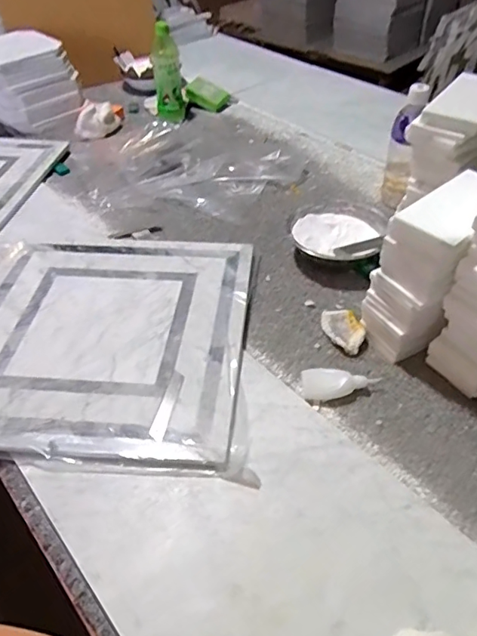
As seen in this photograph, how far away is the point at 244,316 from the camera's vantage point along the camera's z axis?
73.1 centimetres

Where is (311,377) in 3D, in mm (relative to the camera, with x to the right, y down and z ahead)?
(93, 76, 647)

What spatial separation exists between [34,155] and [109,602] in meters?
0.963

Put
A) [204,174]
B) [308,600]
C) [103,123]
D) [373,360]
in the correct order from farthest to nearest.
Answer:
[103,123]
[204,174]
[373,360]
[308,600]

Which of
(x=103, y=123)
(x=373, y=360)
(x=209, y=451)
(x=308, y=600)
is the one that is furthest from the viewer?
(x=103, y=123)

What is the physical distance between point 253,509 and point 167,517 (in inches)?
3.52

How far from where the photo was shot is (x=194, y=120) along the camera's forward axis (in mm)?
1263

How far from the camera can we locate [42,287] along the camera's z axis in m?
0.781

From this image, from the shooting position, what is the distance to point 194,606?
1.520 feet

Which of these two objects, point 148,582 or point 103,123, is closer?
point 148,582

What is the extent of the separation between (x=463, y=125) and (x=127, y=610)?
683mm

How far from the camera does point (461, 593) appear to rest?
0.466 metres

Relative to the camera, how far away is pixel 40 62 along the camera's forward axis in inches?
47.01

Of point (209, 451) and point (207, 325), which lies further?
point (207, 325)

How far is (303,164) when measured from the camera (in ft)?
3.487

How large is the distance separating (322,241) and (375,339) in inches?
8.32

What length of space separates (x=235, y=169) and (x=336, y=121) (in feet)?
1.060

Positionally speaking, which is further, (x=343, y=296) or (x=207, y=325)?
(x=343, y=296)

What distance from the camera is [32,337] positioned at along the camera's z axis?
0.706 metres

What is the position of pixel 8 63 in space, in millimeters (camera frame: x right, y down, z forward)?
(-535, -591, 1181)

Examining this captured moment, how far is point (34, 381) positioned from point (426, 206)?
1.703 feet

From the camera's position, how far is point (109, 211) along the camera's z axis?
3.191ft

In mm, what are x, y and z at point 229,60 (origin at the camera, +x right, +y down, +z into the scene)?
(-28, -767, 1509)
